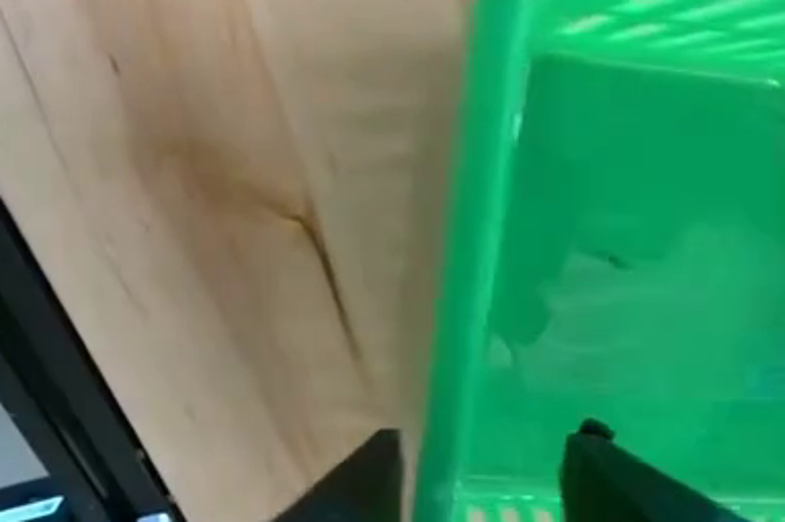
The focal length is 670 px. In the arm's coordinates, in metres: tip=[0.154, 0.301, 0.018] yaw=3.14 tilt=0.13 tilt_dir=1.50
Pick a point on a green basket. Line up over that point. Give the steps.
Green basket: at (755, 271)
Where the gripper would land: (480, 381)
Gap right in the picture ≈ 0.049 m
Gap up in the picture ≈ 0.022 m
Picture right, in the arm's axes = (cos(yaw), sin(yaw)) = (cos(3.14), sin(3.14)) = (-1.000, 0.002)
Picture up, in the arm's axes = (-sin(yaw), cos(yaw)) = (-0.002, -1.000)
Move = gap right × picture right + gap up × picture up = 0.049 × (-1.000, 0.002) + 0.022 × (-0.002, -1.000) = (-0.049, -0.022) m
New position = tip + move = (0.154, 0.301) + (-0.049, -0.022) = (0.105, 0.279) m
Length of the move = √((-0.049)² + (-0.022)²) = 0.054 m
Already lined up (within 0.02 m)? 0.054 ≥ 0.02, so no
